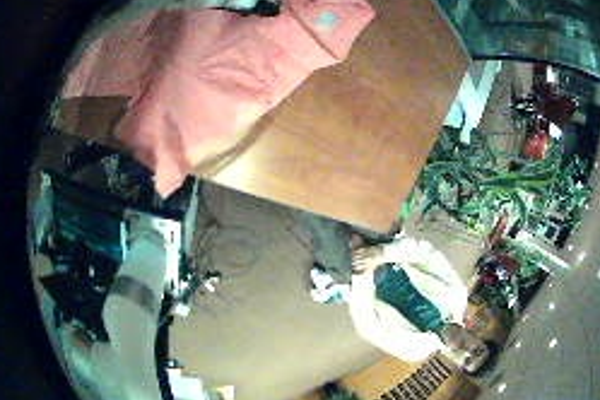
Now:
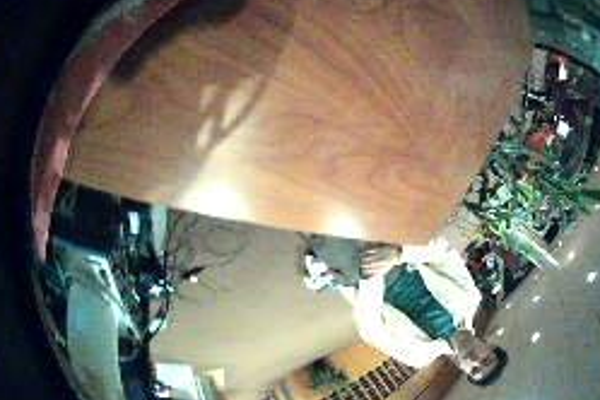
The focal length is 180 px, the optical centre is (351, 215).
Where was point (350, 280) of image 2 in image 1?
[345, 277]
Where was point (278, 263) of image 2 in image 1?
[287, 276]
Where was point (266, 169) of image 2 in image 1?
[277, 176]
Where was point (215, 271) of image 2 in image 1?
[231, 280]
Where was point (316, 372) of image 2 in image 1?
[329, 394]
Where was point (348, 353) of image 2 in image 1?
[361, 376]
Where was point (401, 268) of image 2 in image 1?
[388, 267]
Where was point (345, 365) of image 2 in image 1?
[359, 387]
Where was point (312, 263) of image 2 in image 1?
[317, 276]
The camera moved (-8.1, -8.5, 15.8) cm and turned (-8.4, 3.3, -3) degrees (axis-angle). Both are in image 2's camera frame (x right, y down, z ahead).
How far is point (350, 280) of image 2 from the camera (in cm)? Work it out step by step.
Same point in image 1: (345, 277)
Lens distortion: small
Without the rotation = (345, 277) rotated by (8.4, -3.3, 3) degrees = (333, 248)
Shift in y = 248 − 280 = -32 px
Pixels from centre = 248 − 215 = 33 px
Depth = (focal length × move down − pixels from centre × move ahead) / shift = (180 × (-8.5) − 33 × 15.8) / (-32) = (-1530 − 521.4) / (-32) = -2051.4 / (-32) = 64.1 cm
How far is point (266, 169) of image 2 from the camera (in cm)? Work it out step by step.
Same point in image 1: (277, 176)
Lens distortion: too large to triangulate
Depth by eye ≈ 10.4 cm
